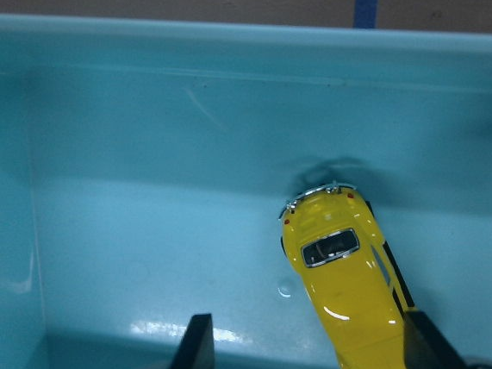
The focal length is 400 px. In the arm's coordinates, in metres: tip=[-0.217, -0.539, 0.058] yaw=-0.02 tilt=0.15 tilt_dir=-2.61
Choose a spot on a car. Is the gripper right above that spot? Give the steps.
Car: at (333, 244)
Where the gripper would land: (309, 305)
Gap right in the picture ≈ 0.011 m
Gap up in the picture ≈ 0.028 m
Picture right, in the arm's axes = (cos(yaw), sin(yaw)) = (cos(-0.02), sin(-0.02)) = (1.000, -0.020)
Picture up, in the arm's axes = (-sin(yaw), cos(yaw)) = (0.020, 1.000)
Move = gap right * picture right + gap up * picture up = 0.011 * (1.000, -0.020) + 0.028 * (0.020, 1.000) = (0.012, 0.028) m
New position = tip + move = (-0.217, -0.539) + (0.012, 0.028) = (-0.205, -0.511) m
Distance to move = sqrt(0.012^2 + 0.028^2) = 0.030 m
Lined up (within 0.02 m)? 0.030 >= 0.02, so no
